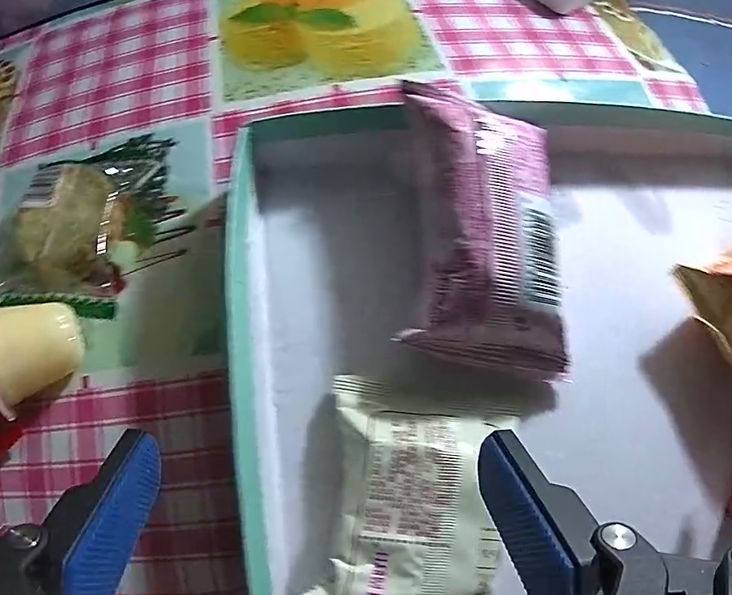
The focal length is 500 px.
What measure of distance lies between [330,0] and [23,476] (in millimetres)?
296

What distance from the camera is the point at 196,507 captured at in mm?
158

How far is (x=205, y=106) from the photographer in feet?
0.73

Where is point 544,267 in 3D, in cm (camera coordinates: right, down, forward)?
(6.0, -1.0, 16.0)

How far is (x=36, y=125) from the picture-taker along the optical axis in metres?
0.22

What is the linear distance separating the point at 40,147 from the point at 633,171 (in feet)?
1.00

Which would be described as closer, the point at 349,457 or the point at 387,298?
the point at 349,457

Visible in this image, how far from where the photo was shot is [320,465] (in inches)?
6.46

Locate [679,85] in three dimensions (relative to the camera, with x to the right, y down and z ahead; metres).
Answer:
(0.204, -0.134, 0.250)

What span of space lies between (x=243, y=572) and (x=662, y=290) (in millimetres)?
205

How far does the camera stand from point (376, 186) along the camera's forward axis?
206 millimetres

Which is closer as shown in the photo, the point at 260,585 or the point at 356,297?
the point at 260,585

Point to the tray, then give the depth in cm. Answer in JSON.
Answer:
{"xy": [238, 317], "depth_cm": 15.6}

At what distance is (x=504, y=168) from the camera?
0.16 meters

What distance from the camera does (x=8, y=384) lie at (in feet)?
0.46

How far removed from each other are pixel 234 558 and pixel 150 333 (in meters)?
0.09

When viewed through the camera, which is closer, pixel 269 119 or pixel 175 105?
pixel 269 119

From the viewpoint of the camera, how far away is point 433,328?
0.509ft
